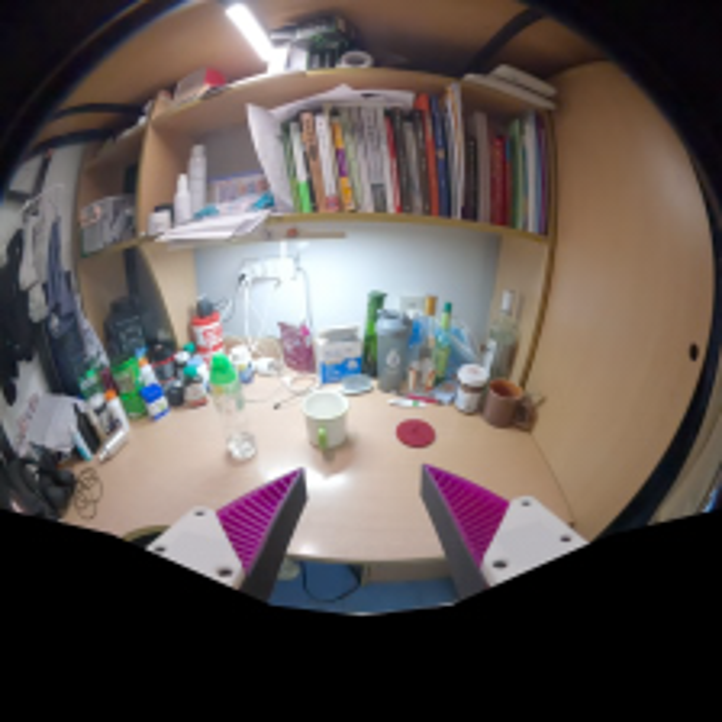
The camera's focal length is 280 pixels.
**Question:** Depth comparison between the point at (407,404) and the wooden desk located at (356,485): which is farther?
**Answer:** The point at (407,404)

**Question:** Is a red coaster in the frame?
**Answer:** Yes

**Question:** Say how far the bookshelf located at (388,162) is from the point at (323,369). Roughly is fine.
**Answer:** 22 in

